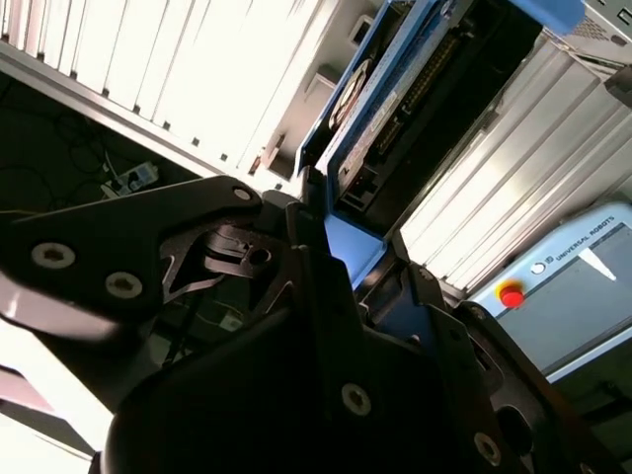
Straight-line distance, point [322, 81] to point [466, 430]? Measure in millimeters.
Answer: Estimated: 384 mm.
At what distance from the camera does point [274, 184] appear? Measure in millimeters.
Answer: Somewhere near 519 mm.
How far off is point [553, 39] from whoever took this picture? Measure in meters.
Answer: Estimated at 0.392 m.
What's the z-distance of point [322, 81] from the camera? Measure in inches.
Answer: Around 15.9 in.
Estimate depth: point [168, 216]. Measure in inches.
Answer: I'd estimate 3.5 in.
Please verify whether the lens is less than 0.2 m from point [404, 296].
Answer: Yes
